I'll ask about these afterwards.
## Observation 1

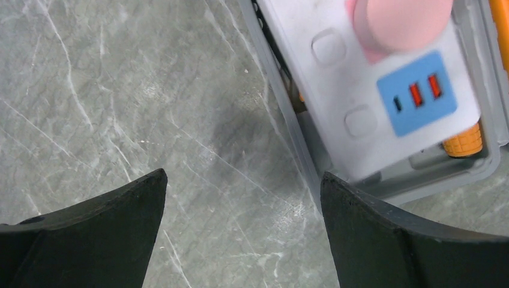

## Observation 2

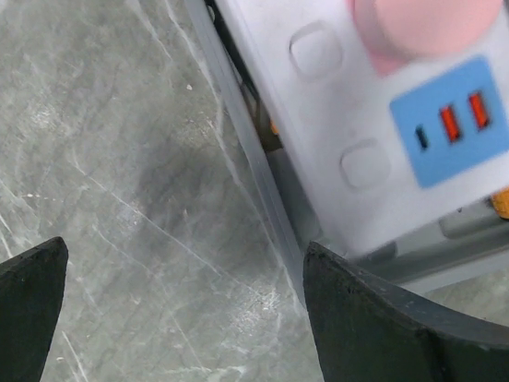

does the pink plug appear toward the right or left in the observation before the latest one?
right
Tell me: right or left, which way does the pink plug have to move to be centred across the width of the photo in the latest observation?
left
